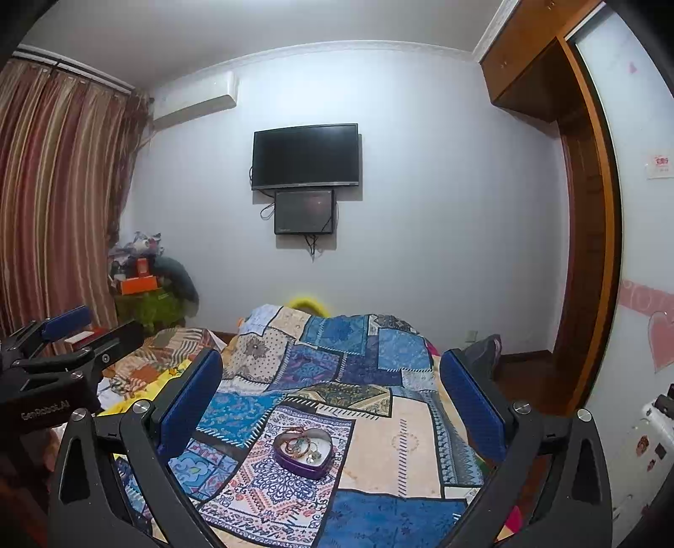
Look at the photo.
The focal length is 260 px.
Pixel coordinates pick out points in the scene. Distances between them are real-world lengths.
The Euclidean distance from the spot at (195,273) to the spot at (461,247) measures 2.0 m.
The range from the camera to the spot at (498,135) is 1.4 m.
Weighing the spot at (250,496) against the spot at (415,440) for camera distance, the nearer is the spot at (250,496).
